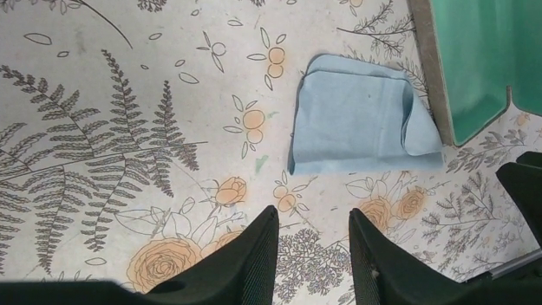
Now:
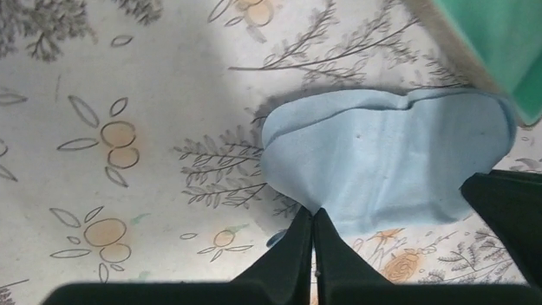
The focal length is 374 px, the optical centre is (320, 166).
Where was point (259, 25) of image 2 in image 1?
[355, 6]
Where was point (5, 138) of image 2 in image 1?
[226, 45]
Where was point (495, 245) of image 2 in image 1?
[475, 203]
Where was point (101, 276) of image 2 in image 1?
[243, 152]
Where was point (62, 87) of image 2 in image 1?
[259, 22]
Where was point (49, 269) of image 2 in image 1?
[219, 138]
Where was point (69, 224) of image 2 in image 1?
[238, 108]
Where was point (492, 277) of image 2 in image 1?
[472, 233]
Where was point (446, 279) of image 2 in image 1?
[440, 223]
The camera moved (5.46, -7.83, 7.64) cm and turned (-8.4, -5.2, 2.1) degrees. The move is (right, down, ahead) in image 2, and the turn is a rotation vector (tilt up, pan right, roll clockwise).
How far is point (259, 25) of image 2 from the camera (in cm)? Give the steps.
In image 1: (355, 6)
Lens distortion: small
Corrected for the turn = (355, 6) rotated by (8.4, 5.2, -2.1) degrees = (386, -68)
Disparity in x = 386 - 259 = 127 px
Pixels from centre = 386 - 320 = 66 px
Depth = (focal length * move right - pixels from centre * move ahead) / disparity = (374 * 5.46 - 66 * 7.64) / 127 = (2042.04 - 504.24) / 127 = 1537.8 / 127 = 12.1 cm
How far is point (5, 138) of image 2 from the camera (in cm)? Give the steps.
In image 1: (226, 45)
Lens distortion: small
Corrected for the turn = (226, 45) rotated by (8.4, 5.2, -2.1) degrees = (251, -13)
Disparity in x = 251 - 5 = 246 px
Pixels from centre = 251 - 320 = -69 px
Depth = (focal length * move right - pixels from centre * move ahead) / disparity = (374 * 5.46 - (-69) * 7.64) / 246 = (2042.04 - (-527.16)) / 246 = 2569.2 / 246 = 10.4 cm
